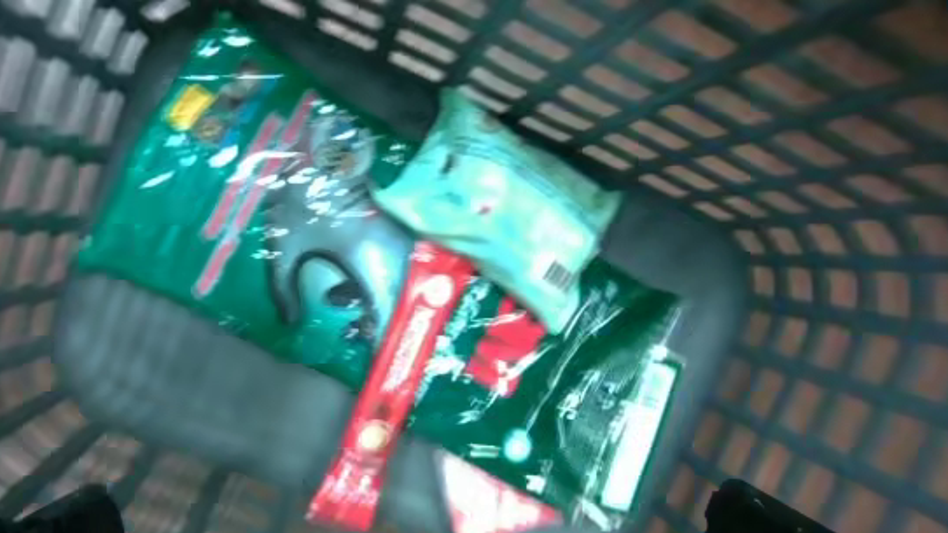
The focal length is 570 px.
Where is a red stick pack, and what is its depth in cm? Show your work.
Location: (397, 376)
Endpoints: (337, 523), (447, 253)
Size in pixels = sqrt((447 - 337)^2 + (523 - 253)^2) = 292 px
Real size ≈ 15.1 cm
Depth = focal length * real size / size in pixels = 570 * 15.1 / 292 = 29.5 cm
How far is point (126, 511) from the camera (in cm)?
23.6
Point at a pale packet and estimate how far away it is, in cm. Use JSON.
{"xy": [494, 184], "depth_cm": 28.5}
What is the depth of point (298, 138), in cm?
28.6
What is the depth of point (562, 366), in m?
0.315
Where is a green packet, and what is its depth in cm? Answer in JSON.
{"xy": [231, 194], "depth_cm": 27.9}
